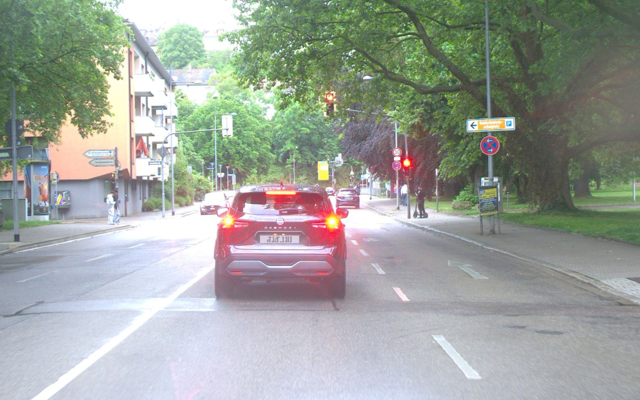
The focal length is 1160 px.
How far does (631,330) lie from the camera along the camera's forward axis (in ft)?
43.3

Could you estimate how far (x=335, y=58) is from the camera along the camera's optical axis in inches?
1942

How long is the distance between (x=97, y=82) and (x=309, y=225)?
3042cm

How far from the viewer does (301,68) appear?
48.3 meters

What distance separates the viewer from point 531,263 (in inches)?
942

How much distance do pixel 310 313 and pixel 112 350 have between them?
400 centimetres

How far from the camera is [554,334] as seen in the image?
12924 millimetres

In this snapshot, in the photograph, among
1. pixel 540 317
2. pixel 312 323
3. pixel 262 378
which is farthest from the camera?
pixel 540 317

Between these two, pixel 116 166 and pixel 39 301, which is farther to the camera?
pixel 116 166

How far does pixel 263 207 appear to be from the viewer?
15.2 meters

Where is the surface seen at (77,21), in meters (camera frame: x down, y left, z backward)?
(-6.45, 8.84, -42.23)

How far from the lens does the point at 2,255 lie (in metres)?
30.5

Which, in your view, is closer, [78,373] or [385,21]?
[78,373]

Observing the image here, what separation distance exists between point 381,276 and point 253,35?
87.4 ft

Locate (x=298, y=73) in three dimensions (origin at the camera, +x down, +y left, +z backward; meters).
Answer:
(-5.26, 0.91, -48.42)

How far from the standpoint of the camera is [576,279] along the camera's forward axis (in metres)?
20.2

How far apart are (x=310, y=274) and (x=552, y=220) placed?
87.4 feet

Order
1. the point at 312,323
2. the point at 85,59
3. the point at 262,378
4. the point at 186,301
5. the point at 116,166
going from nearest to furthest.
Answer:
the point at 262,378, the point at 312,323, the point at 186,301, the point at 85,59, the point at 116,166

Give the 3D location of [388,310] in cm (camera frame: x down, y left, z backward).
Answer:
(141, -87, -1484)

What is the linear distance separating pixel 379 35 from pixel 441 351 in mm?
34703

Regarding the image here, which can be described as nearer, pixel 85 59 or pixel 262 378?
pixel 262 378

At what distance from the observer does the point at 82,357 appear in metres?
10.6

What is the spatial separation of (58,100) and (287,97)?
10.0m
